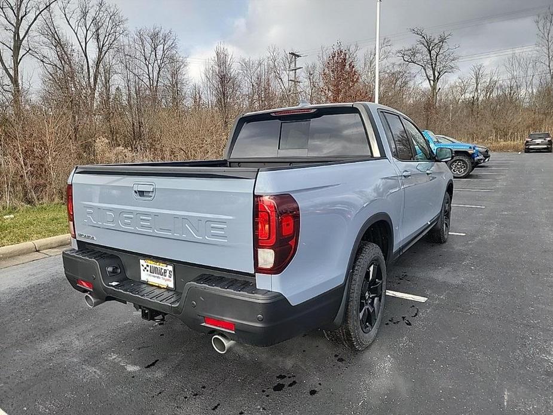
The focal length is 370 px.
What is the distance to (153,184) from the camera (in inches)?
95.6

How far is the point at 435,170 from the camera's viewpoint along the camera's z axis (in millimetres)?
5012

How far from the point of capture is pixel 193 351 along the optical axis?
298 centimetres

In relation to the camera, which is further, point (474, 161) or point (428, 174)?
point (474, 161)

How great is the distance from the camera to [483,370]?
2.66 meters

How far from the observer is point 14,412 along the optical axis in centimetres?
234

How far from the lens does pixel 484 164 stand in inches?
847

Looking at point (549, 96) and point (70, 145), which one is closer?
point (70, 145)

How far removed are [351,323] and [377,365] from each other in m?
0.40

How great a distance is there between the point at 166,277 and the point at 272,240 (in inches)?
36.4

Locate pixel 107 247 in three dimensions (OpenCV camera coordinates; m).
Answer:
(-1.27, 0.30, 2.82)

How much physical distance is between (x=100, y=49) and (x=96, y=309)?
1161 inches

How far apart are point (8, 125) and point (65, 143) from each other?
1.24 metres

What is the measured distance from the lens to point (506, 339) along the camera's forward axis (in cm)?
307

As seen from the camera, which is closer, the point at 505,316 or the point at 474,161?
the point at 505,316

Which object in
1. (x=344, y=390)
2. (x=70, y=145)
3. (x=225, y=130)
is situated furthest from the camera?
(x=225, y=130)

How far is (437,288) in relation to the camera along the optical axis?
13.7 feet

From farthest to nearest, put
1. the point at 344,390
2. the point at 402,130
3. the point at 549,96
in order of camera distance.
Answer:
the point at 549,96
the point at 402,130
the point at 344,390

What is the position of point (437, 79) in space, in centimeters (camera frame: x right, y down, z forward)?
(1876, -1496, 4356)

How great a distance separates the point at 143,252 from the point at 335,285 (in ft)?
4.33

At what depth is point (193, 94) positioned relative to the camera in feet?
59.1

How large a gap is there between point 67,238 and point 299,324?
5.46m

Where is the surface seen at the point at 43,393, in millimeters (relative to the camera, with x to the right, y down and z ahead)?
(-1567, 1252, 2510)
